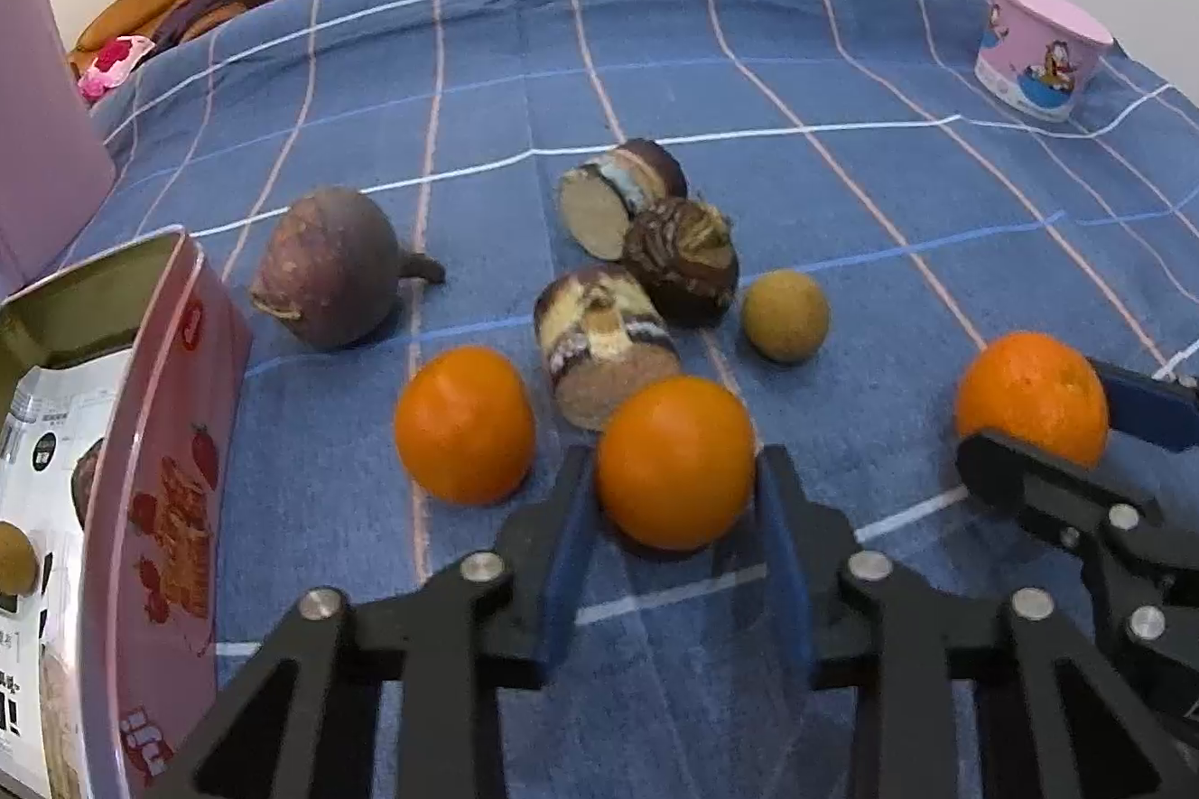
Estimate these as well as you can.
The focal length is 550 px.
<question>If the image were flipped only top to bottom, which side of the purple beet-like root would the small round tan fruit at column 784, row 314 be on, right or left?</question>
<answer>right</answer>
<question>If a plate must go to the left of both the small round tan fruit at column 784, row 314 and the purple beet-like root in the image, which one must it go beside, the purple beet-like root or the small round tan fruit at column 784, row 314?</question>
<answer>the purple beet-like root</answer>
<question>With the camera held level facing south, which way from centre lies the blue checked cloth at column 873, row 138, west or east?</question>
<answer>west</answer>
